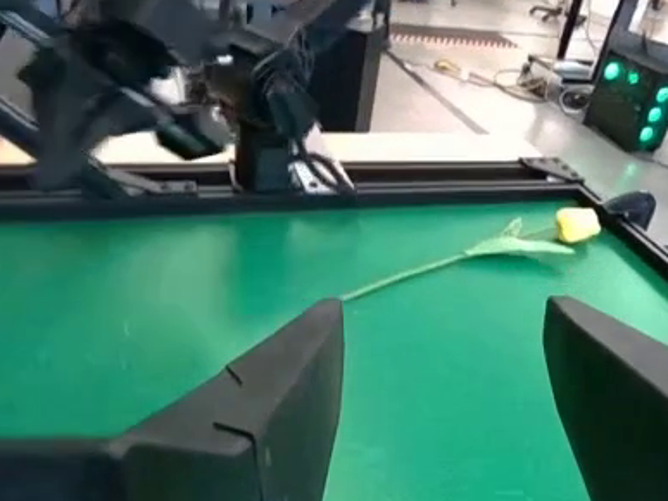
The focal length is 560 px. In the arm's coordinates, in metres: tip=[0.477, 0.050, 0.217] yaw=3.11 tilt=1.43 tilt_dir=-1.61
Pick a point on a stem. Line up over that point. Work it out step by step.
Stem: pixel (437, 265)
Going straight down, the gripper lands: below the picture
Error right in the picture ≈ 0.061 m
Error up in the picture ≈ 0.345 m
Picture right, in the arm's axes = (cos(yaw), sin(yaw)) = (cos(3.11), sin(3.11)) = (-1.000, 0.032)
Picture up, in the arm's axes = (-sin(yaw), cos(yaw)) = (-0.032, -1.000)
Move = error right · picture right + error up · picture up = 0.061 · (-1.000, 0.032) + 0.345 · (-0.032, -1.000) = (-0.072, -0.343) m
Target = tip + move = (0.477, 0.050) + (-0.072, -0.343) = (0.405, -0.293) m
Distance to move = √((-0.072)² + (-0.343)²) = 0.350 m
Lined up already (within 0.02 m)? 0.350 ≥ 0.02, so no
